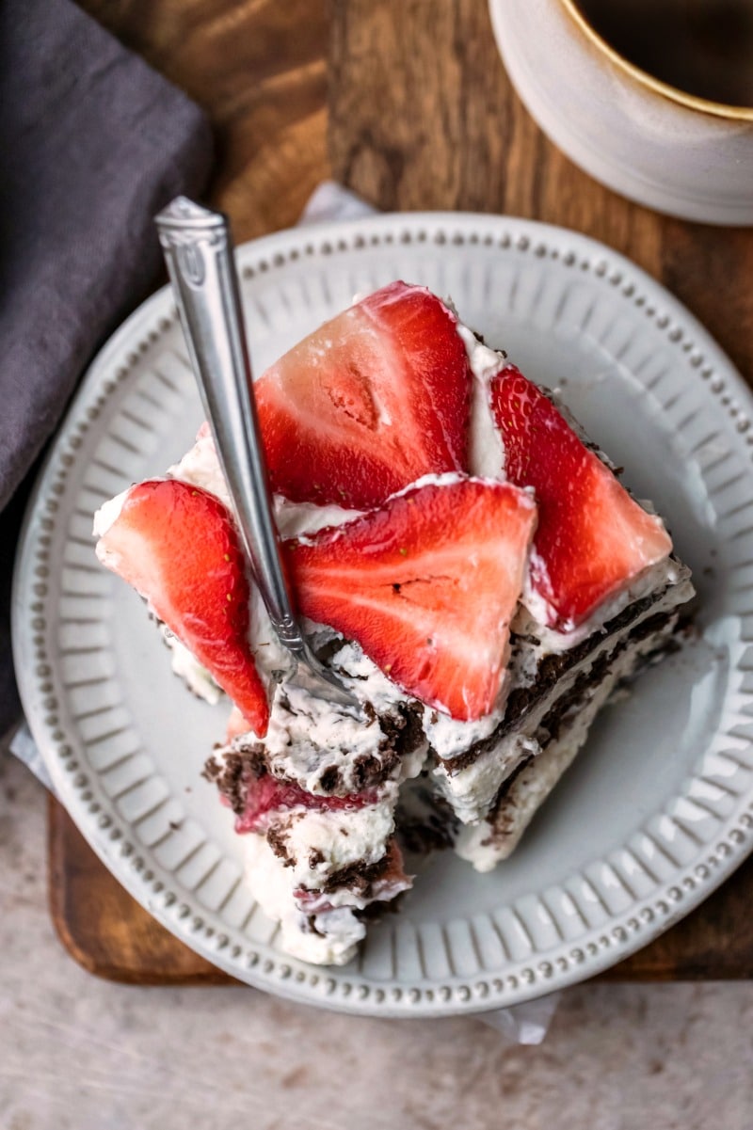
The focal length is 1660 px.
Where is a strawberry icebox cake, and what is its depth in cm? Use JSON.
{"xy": [399, 611], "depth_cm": 39.1}
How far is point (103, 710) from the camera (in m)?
0.474
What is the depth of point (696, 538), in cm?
47.0
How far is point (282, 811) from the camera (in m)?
0.427
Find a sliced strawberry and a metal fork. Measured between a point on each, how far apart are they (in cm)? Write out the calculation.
Sliced strawberry: at (572, 507), depth ≈ 39.1 cm
Metal fork: at (236, 414), depth ≈ 34.8 cm
Offset across the image ≈ 7.8 cm
Depth offset = 39.1 − 34.8 = 4.3 cm
Total distance = √(offset across the image² + depth offset²) = √(7.8² + 4.3²) = 8.9 cm
